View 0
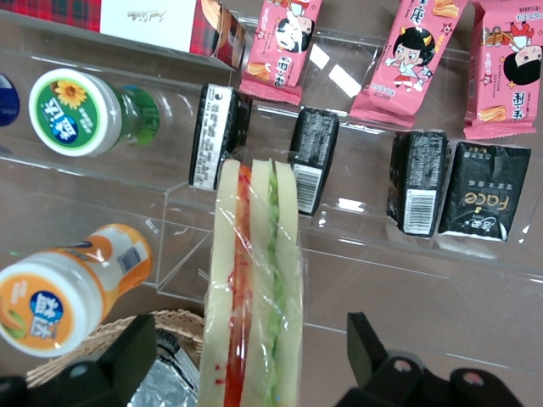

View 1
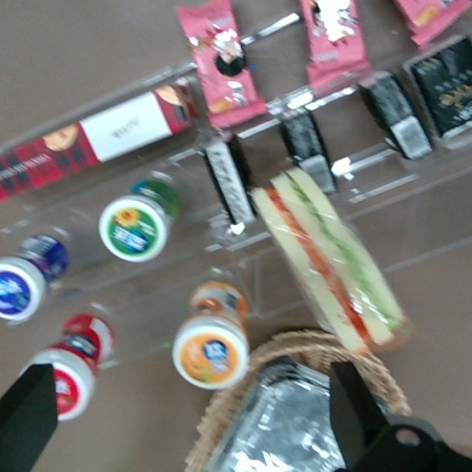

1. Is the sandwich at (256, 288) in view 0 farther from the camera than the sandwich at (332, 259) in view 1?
No
